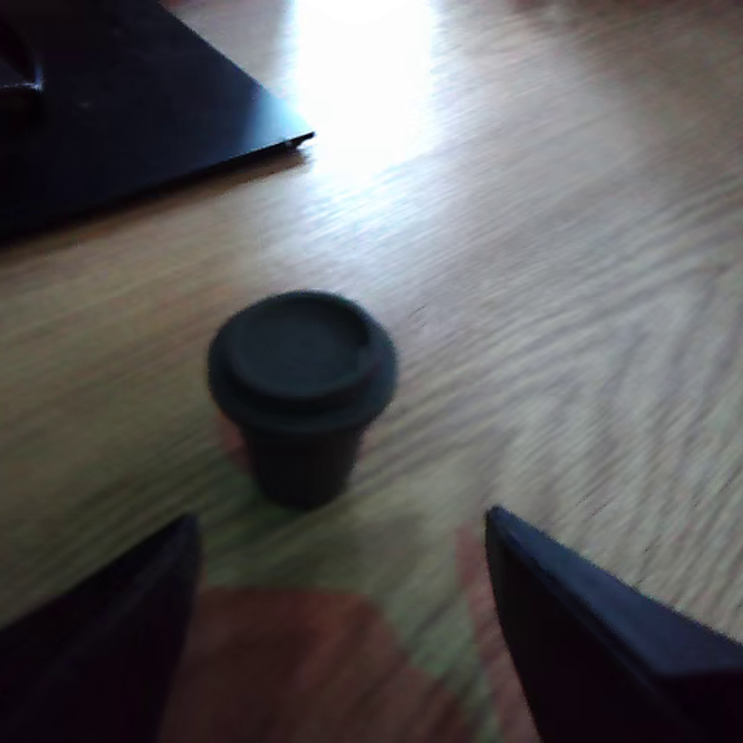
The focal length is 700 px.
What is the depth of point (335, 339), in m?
0.132
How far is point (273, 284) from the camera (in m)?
0.203
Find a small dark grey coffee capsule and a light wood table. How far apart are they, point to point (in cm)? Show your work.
Small dark grey coffee capsule: pixel (302, 389), depth ~ 12.2 cm
Light wood table: pixel (585, 279), depth ~ 21.0 cm
Offset in the image plane ~ 8.9 cm
Depth offset = 21.0 - 12.2 = 8.8 cm
Straight-line distance = sqrt(offset in the image plane**2 + depth offset**2) = sqrt(8.9**2 + 8.8**2) = 12.5 cm
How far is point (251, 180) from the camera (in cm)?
23.8
